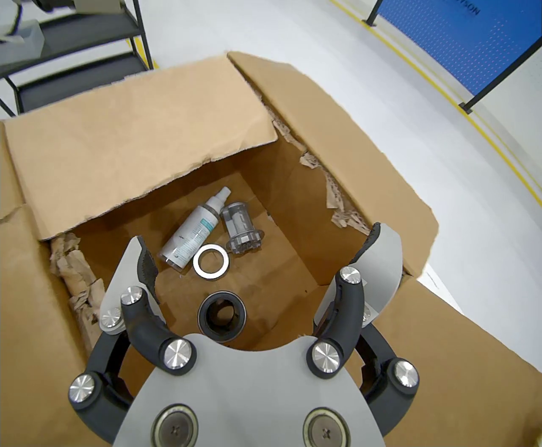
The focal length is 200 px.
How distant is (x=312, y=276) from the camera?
0.32m

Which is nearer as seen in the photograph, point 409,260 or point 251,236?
point 409,260

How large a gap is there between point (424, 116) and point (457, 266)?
129.1 cm

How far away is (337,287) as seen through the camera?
8.0 cm

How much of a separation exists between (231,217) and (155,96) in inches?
6.49

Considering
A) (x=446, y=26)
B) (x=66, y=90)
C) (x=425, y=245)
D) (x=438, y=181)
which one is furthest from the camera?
(x=446, y=26)

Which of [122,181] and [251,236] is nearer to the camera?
[122,181]

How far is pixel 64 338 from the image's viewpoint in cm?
12.0

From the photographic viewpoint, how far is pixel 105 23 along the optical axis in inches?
36.33

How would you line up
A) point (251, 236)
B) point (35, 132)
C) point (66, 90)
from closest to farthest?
1. point (35, 132)
2. point (251, 236)
3. point (66, 90)

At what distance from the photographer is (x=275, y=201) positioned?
11.92 inches

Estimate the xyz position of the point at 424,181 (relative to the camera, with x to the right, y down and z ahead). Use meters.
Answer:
(1.159, -0.251, 1.354)

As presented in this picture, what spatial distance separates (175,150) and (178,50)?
5.873 feet

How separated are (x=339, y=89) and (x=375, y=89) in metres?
0.36

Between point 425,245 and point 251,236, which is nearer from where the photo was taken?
point 425,245

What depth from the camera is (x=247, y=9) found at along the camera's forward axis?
179.9 centimetres

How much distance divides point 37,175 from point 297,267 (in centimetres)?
30.7

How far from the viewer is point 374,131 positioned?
1.45 metres

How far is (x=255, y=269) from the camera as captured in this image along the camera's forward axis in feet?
1.00

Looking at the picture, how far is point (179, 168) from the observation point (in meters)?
0.18

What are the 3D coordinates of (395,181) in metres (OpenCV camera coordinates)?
(0.150, -0.039, 0.216)

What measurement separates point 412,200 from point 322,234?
108mm

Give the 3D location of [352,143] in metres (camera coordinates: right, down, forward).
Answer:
(0.103, -0.082, 0.220)
